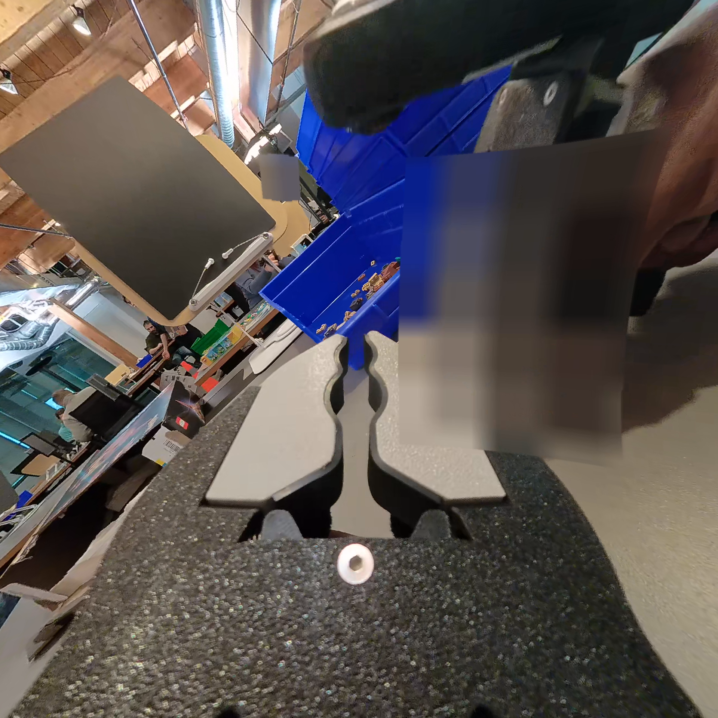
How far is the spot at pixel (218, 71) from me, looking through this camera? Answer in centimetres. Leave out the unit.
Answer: 353
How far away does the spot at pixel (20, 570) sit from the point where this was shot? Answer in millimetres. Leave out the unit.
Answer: 375
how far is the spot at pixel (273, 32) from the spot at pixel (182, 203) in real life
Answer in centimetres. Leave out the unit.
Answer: 447
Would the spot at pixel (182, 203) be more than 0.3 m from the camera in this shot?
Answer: yes
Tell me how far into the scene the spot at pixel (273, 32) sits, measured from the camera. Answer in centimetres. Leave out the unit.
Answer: 341
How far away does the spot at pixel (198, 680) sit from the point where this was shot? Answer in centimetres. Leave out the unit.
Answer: 4
